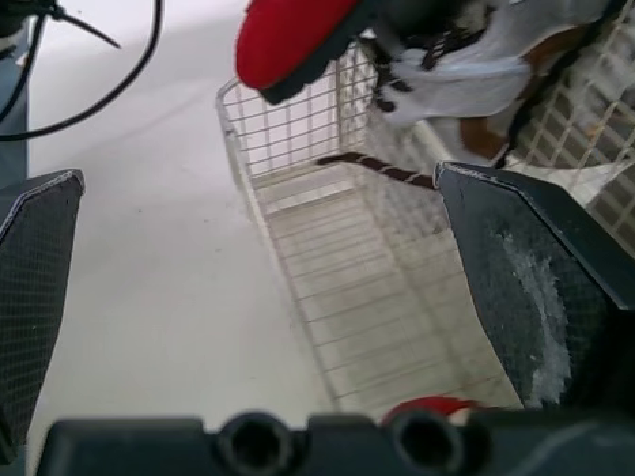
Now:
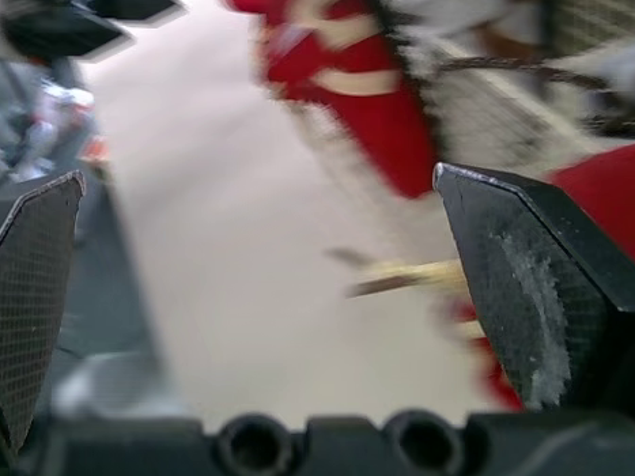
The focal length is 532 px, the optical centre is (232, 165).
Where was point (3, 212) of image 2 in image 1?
on the gripper
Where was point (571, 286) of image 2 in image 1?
on the gripper
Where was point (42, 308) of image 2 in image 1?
on the gripper
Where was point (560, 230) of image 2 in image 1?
on the gripper
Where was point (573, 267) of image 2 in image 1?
on the gripper
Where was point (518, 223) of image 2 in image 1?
on the gripper
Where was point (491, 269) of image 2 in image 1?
on the gripper
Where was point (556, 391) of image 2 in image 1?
on the gripper
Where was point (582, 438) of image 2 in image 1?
on the gripper
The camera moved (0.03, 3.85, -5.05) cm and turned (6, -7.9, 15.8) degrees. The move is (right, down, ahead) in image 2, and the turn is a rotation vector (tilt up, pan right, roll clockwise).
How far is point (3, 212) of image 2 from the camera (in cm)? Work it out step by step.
In image 1: it moves with the camera, so can't triangulate
Estimated depth ≈ 7.4 cm
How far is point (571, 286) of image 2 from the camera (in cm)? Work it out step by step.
In image 1: it moves with the camera, so can't triangulate
Estimated depth ≈ 6.4 cm
